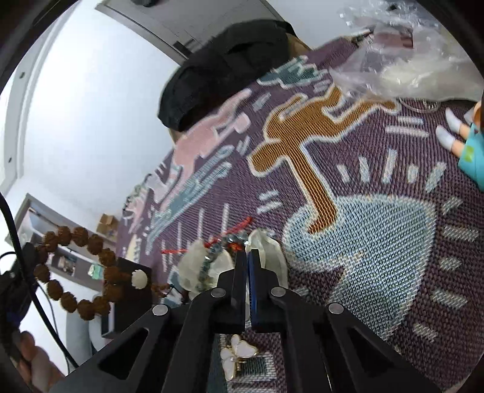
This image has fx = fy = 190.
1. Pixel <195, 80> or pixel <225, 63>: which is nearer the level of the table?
pixel <225, 63>
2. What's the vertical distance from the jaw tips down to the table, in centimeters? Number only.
1.9
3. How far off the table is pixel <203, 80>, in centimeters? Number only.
6.7
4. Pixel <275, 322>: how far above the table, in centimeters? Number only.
5.0
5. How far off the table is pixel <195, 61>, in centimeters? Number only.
12.7
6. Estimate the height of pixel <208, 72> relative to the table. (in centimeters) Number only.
7.2
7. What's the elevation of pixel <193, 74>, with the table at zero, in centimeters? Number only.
9.9
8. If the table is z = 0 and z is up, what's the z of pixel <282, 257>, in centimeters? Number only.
0.0
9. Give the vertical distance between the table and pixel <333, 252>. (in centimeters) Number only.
0.0
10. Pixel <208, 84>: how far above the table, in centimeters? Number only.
4.7
